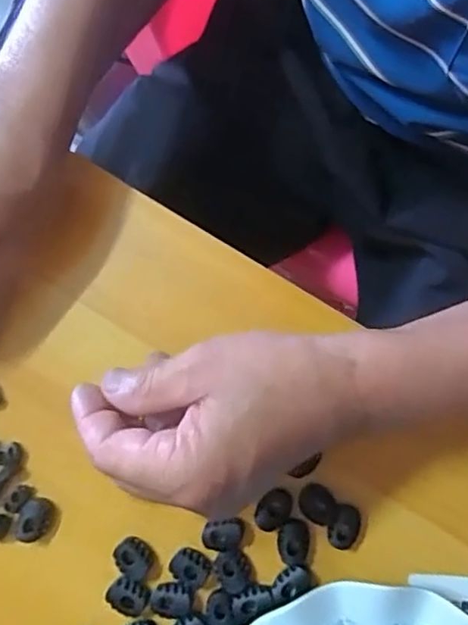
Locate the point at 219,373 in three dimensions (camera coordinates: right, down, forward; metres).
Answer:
(-0.005, 0.026, 0.274)

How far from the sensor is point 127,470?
278 mm

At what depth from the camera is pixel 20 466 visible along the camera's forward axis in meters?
0.379

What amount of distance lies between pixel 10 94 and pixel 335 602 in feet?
1.049

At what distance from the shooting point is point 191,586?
358mm

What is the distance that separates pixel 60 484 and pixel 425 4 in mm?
327

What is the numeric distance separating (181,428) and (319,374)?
6.4cm

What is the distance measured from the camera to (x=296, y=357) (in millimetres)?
271

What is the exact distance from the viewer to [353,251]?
0.533m

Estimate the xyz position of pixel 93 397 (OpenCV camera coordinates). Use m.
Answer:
(-0.065, 0.038, 0.310)

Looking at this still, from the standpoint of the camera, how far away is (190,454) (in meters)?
0.266

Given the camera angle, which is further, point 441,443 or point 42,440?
point 42,440

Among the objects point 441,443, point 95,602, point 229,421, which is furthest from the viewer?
point 95,602

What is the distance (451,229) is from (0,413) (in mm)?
308

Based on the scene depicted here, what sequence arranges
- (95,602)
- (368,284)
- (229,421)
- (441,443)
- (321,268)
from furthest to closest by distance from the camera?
(321,268), (368,284), (95,602), (441,443), (229,421)

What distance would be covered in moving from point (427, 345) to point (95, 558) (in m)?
0.224

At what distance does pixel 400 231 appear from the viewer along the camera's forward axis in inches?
16.82

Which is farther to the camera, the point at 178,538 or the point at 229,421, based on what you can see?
the point at 178,538

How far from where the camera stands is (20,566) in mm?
376

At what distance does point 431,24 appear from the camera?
28.1 cm

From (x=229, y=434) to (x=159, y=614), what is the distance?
0.152 meters

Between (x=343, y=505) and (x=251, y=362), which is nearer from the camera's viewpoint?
(x=251, y=362)

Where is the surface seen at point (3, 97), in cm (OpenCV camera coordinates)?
(-12.3, -11.8, 33.6)
